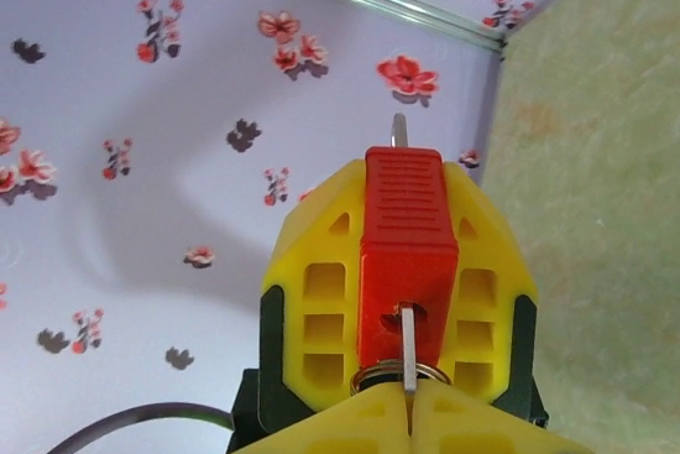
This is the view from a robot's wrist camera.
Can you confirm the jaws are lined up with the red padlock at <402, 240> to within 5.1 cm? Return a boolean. true
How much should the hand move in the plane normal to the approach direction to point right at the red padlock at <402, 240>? left 0.1 cm / up 2.7 cm
